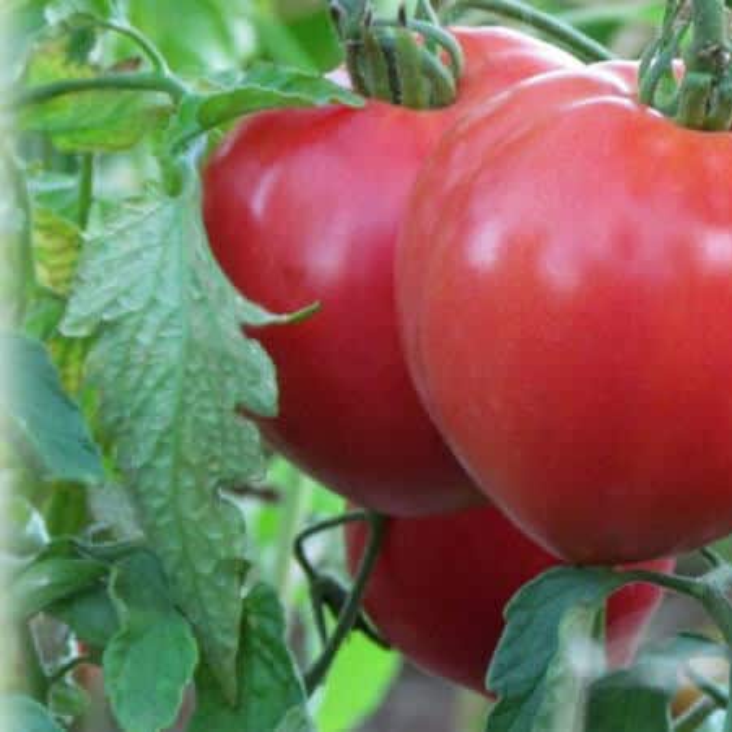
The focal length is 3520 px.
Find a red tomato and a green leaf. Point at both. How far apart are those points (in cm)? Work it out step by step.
Red tomato: pixel (651, 308), depth ≈ 63.1 cm
Green leaf: pixel (174, 400), depth ≈ 67.4 cm
Offset across the image ≈ 9.3 cm
Depth offset = 67.4 − 63.1 = 4.3 cm
Distance = √(offset across the image² + depth offset²) = √(9.3² + 4.3²) = 10.2 cm
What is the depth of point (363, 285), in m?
0.692
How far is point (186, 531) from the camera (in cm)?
67.7
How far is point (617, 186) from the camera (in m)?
0.636
